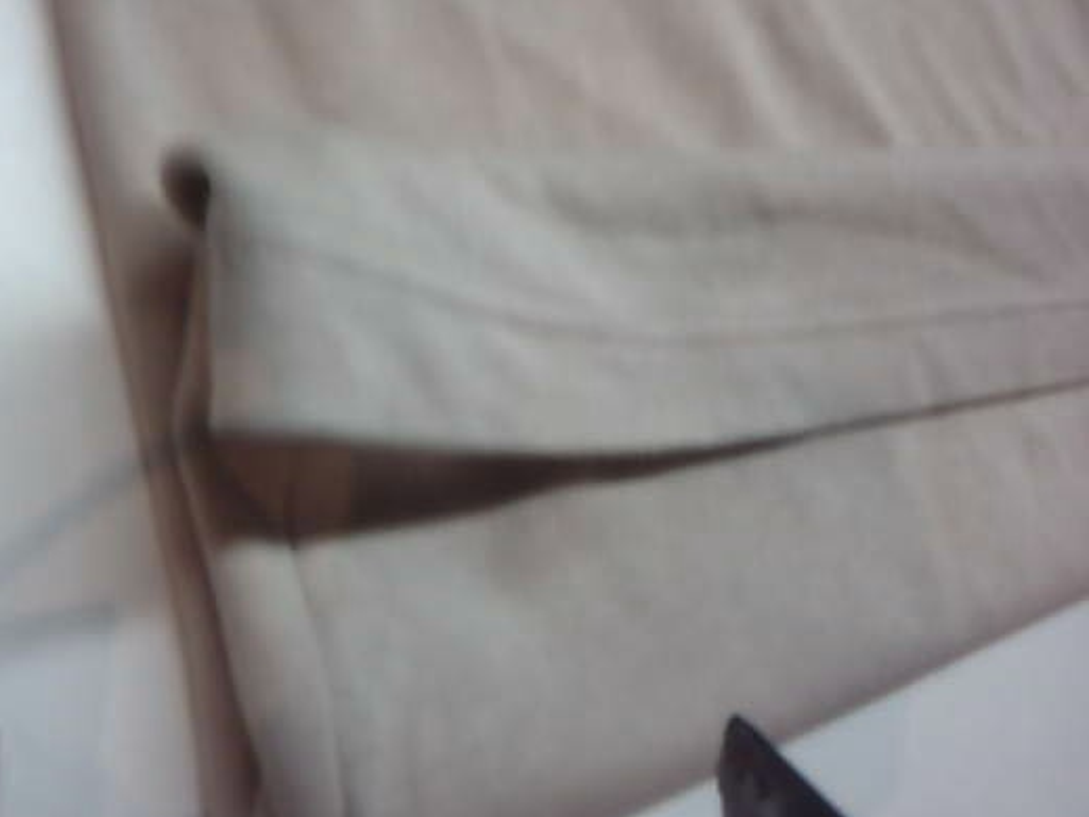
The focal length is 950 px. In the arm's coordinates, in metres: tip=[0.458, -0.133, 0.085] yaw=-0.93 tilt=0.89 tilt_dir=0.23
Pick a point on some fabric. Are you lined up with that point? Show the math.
Fabric: at (607, 328)
Going straight down, the gripper lands at: (223, 718)
Offset right in the picture ≈ 0.063 m
Offset up in the picture ≈ 0.066 m
Picture right, in the arm's axes = (cos(yaw), sin(yaw)) = (cos(-0.93), sin(-0.93)) = (0.598, -0.802)
Picture up, in the arm's axes = (-sin(yaw), cos(yaw)) = (0.802, 0.598)
Move = offset right × picture right + offset up × picture up = 0.063 × (0.598, -0.802) + 0.066 × (0.802, 0.598) = (0.091, -0.011) m
New position = tip + move = (0.458, -0.133) + (0.091, -0.011) = (0.549, -0.144) m
Distance to move = √(0.091² + (-0.011)²) = 0.092 m
Lined up (within 0.02 m)? 0.092 ≥ 0.02, so no
